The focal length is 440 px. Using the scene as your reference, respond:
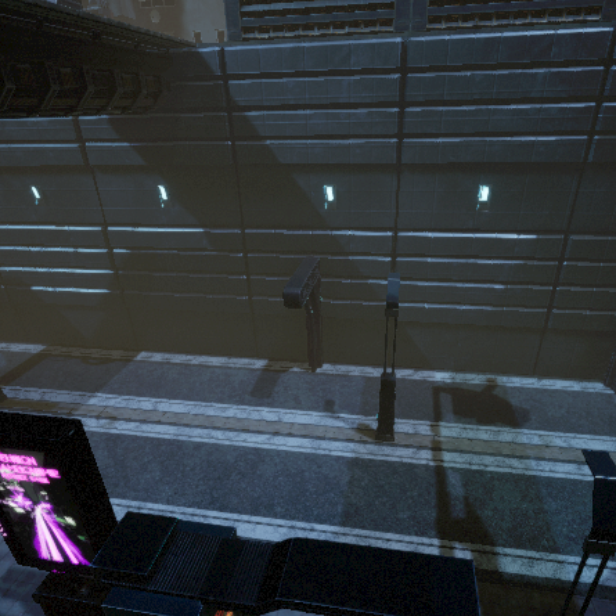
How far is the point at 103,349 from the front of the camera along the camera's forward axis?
71.8 ft

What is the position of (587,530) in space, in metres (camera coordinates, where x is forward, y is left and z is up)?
(11.08, -7.50, -5.99)

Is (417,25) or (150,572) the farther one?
(417,25)

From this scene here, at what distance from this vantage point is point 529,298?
1661 centimetres

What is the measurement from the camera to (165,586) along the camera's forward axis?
675 centimetres

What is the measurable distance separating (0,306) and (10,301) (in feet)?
2.66

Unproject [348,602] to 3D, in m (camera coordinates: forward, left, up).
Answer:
(6.07, -0.59, -4.32)

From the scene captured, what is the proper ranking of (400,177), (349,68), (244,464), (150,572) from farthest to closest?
1. (400,177)
2. (349,68)
3. (244,464)
4. (150,572)

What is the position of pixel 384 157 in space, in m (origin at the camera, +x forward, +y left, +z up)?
(15.82, -2.67, 5.13)

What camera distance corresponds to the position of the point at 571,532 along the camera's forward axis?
11060 millimetres

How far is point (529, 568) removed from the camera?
10196mm

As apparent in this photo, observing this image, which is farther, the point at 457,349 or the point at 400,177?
the point at 457,349

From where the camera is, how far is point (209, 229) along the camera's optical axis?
721 inches

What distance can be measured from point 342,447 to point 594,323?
1074 cm

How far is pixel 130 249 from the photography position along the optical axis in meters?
19.4

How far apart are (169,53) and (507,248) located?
44.3 feet

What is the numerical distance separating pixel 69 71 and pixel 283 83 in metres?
6.59

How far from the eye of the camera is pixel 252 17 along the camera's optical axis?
15.7 meters

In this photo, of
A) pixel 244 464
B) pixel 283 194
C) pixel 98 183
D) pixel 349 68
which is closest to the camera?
pixel 244 464

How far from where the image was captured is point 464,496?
1237 cm

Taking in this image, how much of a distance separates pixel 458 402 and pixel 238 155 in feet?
40.5

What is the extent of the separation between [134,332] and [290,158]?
11.2 meters

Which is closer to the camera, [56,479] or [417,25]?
[56,479]
